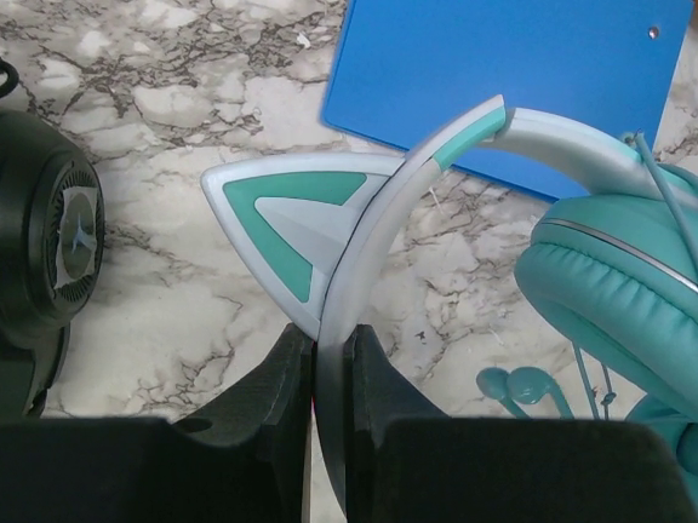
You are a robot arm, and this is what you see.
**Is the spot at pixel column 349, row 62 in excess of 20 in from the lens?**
No.

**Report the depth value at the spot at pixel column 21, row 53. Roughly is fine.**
The spot at pixel column 21, row 53 sits about 24 cm away.

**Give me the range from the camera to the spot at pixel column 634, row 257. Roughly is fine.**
12 cm or so.

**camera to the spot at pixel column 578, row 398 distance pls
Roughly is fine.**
Close to 35 cm.

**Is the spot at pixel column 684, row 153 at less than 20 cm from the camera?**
No.

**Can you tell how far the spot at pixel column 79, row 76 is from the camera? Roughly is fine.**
Estimated at 25 cm.

